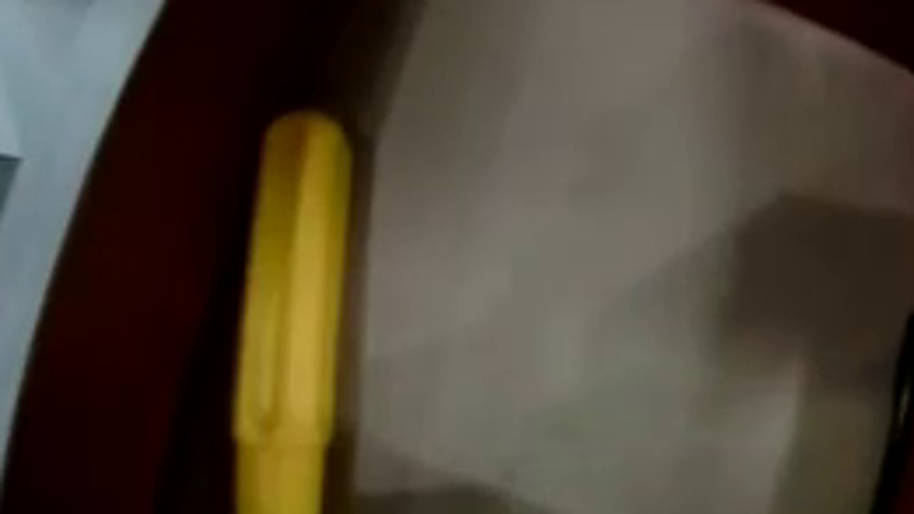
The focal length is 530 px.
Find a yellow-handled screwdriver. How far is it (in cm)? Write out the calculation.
Location: (299, 340)
Edges: (235, 474), (323, 480)
Apparent size = √((323 - 235)² + (480 - 474)²) = 88 px
Real size ≈ 1.8 cm
Depth = focal length · real size / apparent size = 530 · 1.8 / 88 = 10.8 cm
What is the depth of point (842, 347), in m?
0.115
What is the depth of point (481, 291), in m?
0.118
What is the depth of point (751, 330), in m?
0.116
